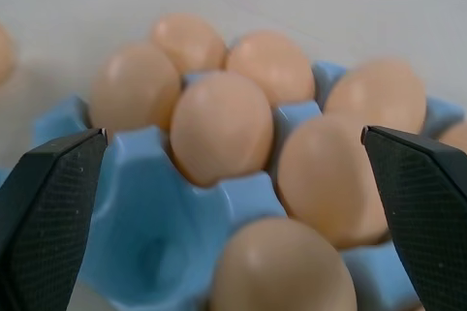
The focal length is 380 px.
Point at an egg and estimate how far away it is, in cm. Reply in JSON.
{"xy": [283, 293], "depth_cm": 9.8}
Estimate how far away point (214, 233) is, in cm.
12.9
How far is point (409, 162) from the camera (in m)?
0.081
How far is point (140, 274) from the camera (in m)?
0.136
